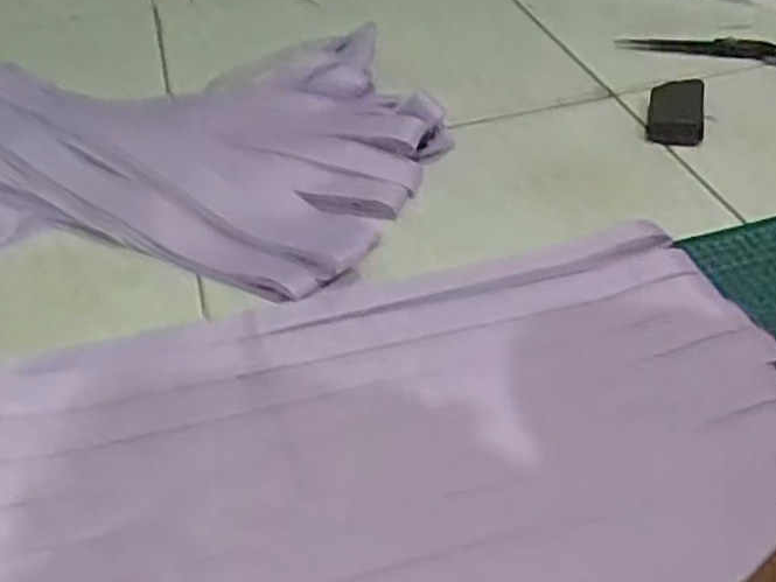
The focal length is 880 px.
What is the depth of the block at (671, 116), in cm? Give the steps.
Opposite edges: (676, 80), (676, 146)
Real size ≈ 5.9 cm
Size in the image = 146 - 80 = 66 px
Depth = focal length · real size / size in the image = 880 · 5.9 / 66 = 78.7 cm
